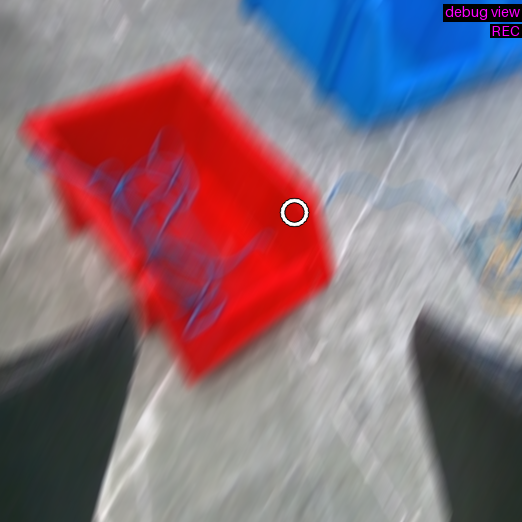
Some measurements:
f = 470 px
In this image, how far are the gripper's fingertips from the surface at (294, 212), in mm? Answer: 166 millimetres
